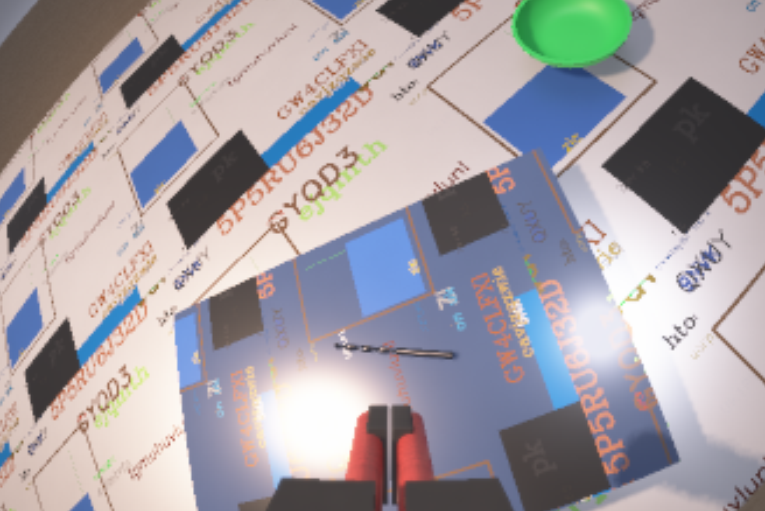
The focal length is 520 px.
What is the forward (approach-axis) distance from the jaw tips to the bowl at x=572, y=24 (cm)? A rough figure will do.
Close to 17 centimeters.
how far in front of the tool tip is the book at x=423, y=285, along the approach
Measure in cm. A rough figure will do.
12 centimeters in the pointing direction.
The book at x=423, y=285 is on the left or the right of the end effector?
The book at x=423, y=285? right.
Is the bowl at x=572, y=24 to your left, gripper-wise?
no
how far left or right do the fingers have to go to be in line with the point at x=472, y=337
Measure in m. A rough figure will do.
Looks like 0.04 meters to the right.
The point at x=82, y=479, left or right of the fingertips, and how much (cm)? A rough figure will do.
My estimate is 25 centimeters to the left.
